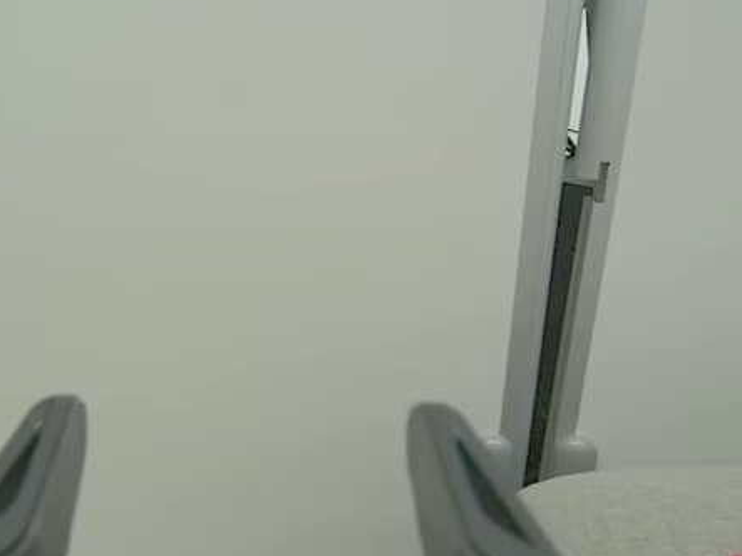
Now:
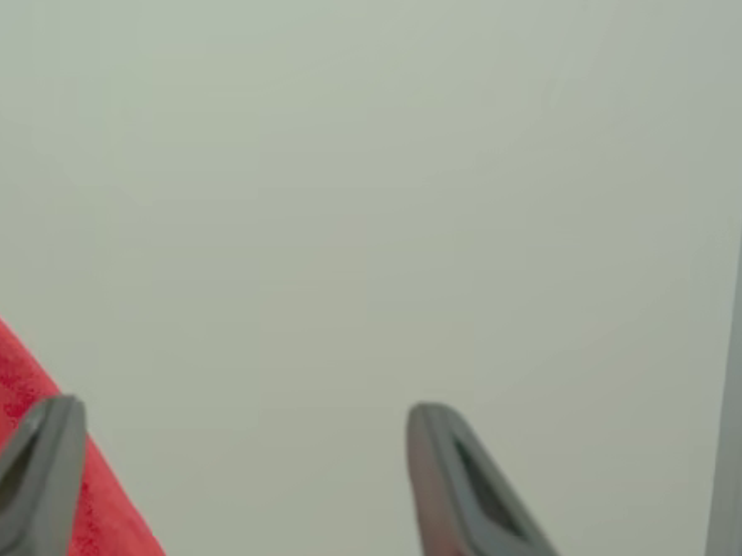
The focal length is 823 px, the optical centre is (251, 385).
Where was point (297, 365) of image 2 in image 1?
[120, 93]
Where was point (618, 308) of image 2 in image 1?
[436, 9]
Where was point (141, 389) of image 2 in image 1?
out of view
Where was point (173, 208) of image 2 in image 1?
out of view
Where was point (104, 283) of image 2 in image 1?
out of view
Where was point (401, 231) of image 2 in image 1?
out of view
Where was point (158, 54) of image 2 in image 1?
out of view
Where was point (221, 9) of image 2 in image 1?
out of view
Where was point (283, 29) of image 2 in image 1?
out of view
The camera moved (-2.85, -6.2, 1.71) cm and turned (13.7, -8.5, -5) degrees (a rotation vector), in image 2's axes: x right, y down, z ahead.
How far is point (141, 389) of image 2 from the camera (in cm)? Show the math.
In image 1: out of view, so can't triangulate
Estimated depth ~ 75.1 cm
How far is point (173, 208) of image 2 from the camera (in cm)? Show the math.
In image 1: out of view, so can't triangulate
Estimated depth ~ 72.0 cm
